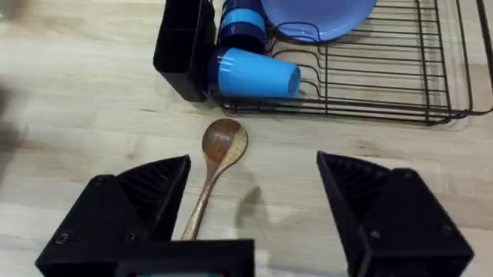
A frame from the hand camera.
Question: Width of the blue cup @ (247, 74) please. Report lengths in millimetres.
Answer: 59 mm

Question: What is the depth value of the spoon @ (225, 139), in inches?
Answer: 17.5 in

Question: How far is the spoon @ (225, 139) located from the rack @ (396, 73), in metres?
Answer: 0.310 m

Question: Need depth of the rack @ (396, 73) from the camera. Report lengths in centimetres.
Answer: 47.8 cm

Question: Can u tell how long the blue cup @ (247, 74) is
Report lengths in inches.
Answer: 5.2 in

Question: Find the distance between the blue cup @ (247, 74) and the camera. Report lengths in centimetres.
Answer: 38.8 cm

